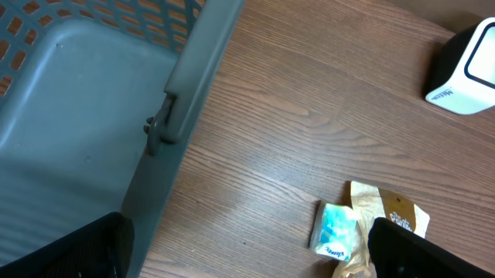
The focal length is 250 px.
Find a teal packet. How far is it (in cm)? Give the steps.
Position in the image: (334, 235)
Endpoints: (328, 256), (341, 206)
Span in the image = sqrt((341 - 328)**2 + (256 - 206)**2) = 52 px
Real span ~ 7.1 cm
Distance from the camera = focal length * real span / span in the image = 250 * 7.1 / 52 = 34.1 cm
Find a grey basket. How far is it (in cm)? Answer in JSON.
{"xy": [95, 53], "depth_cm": 34.8}
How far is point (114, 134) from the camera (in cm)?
33.8
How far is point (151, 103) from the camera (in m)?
0.35
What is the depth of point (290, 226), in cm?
37.7
